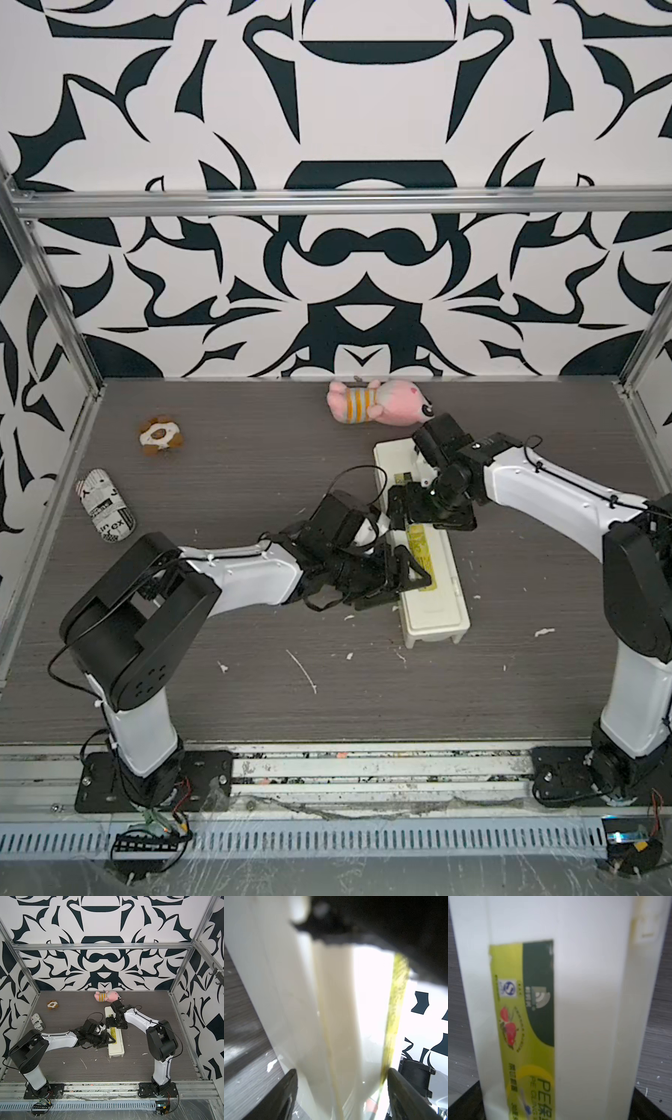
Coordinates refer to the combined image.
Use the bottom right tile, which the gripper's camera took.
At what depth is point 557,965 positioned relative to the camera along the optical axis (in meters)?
0.050

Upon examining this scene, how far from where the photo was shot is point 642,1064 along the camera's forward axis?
0.461 ft

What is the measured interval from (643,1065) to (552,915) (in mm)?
163

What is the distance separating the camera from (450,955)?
17.4 cm

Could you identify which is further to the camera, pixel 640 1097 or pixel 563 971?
pixel 640 1097

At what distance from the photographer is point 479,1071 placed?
70 mm

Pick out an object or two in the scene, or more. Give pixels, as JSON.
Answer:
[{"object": "dispenser", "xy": [588, 993]}]

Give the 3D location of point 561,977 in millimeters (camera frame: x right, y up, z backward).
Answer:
(1, 11, -51)

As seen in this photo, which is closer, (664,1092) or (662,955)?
(662,955)

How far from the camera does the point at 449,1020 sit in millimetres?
202

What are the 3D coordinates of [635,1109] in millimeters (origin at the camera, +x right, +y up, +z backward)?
(42, -53, -70)

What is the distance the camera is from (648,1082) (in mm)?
143

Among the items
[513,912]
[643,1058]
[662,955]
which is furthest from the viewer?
[643,1058]

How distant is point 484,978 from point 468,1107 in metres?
0.064

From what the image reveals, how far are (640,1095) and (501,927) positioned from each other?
0.347ft

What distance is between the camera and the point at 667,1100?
14.2 cm

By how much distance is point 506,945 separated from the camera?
0.050 metres
